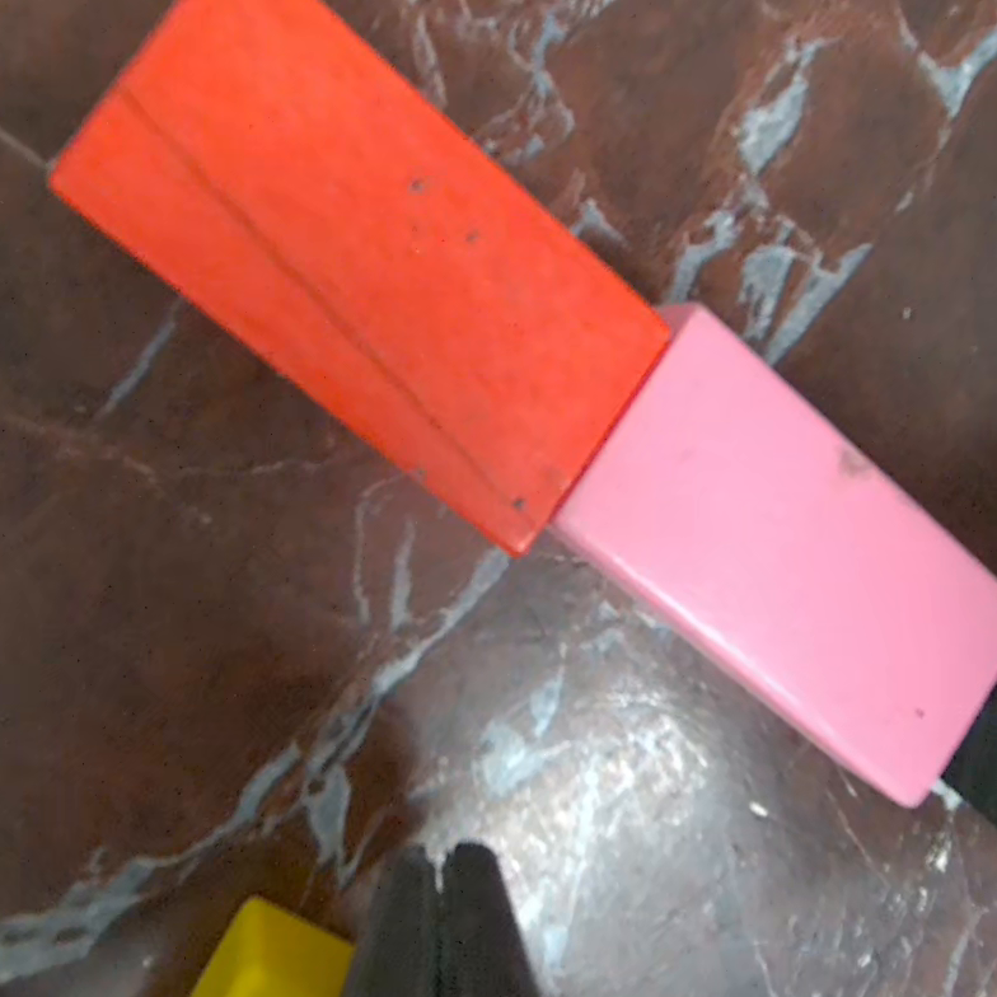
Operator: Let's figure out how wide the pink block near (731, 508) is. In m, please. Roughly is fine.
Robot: About 0.03 metres.
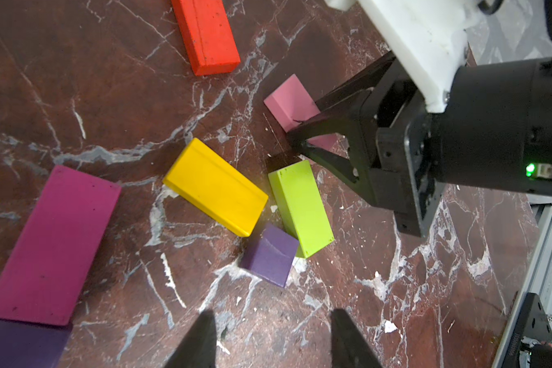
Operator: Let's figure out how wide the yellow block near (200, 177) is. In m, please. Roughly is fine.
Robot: About 0.03 metres.
